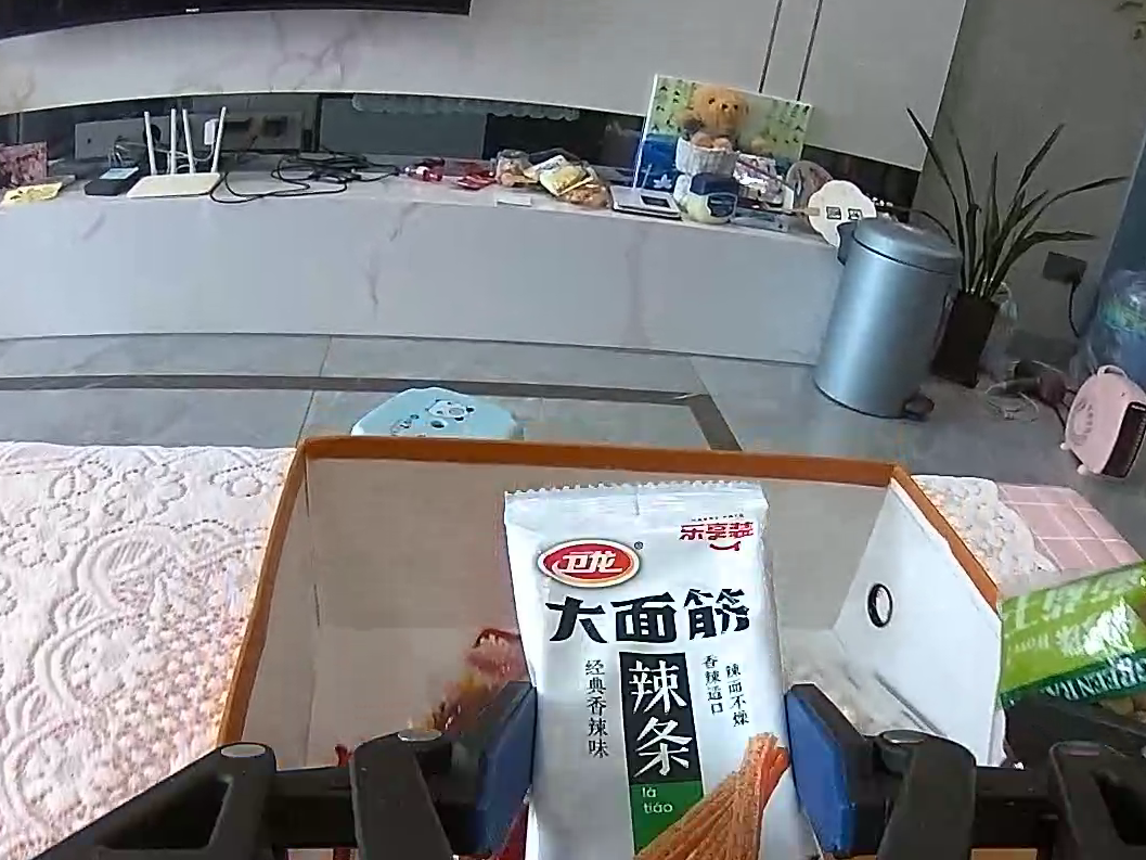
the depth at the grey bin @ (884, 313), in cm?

The grey bin @ (884, 313) is at a depth of 160.4 cm.

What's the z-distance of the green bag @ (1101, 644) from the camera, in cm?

From the lens, the green bag @ (1101, 644) is about 16.4 cm away.

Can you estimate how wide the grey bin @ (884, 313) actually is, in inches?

The real width of the grey bin @ (884, 313) is roughly 9.2 in.

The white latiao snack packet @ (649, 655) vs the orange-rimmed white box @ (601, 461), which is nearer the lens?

Of the white latiao snack packet @ (649, 655) and the orange-rimmed white box @ (601, 461), the lower depth value goes to the white latiao snack packet.

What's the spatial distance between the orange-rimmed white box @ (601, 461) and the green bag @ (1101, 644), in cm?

The direct distance between the orange-rimmed white box @ (601, 461) and the green bag @ (1101, 644) works out to 24.0 cm.

